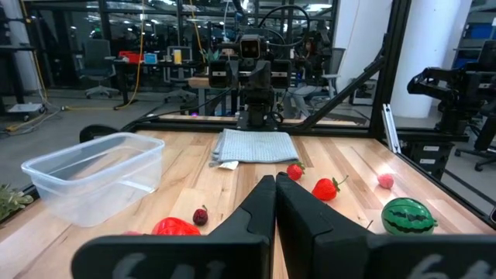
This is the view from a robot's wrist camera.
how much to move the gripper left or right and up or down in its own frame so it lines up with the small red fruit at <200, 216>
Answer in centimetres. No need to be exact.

Left by 9 centimetres; down by 17 centimetres.

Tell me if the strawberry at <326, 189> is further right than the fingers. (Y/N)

Y.

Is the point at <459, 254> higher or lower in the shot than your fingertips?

Lower.

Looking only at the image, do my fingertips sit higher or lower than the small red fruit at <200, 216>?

Higher.

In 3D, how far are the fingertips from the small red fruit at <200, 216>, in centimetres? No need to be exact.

Around 29 centimetres.

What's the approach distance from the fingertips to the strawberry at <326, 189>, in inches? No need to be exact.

Around 11 inches.

